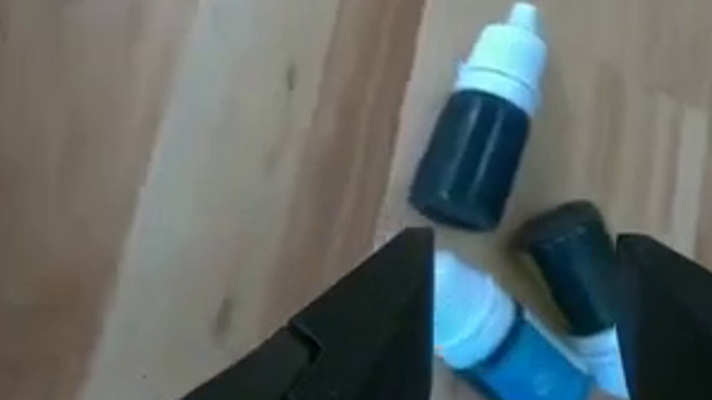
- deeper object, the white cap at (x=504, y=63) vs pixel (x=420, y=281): the white cap at (x=504, y=63)
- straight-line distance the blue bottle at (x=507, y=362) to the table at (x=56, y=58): 4 inches
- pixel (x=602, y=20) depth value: 7 inches
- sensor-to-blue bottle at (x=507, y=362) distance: 6 inches
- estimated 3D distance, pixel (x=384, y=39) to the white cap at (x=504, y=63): 1 inch
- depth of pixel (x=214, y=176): 6 inches
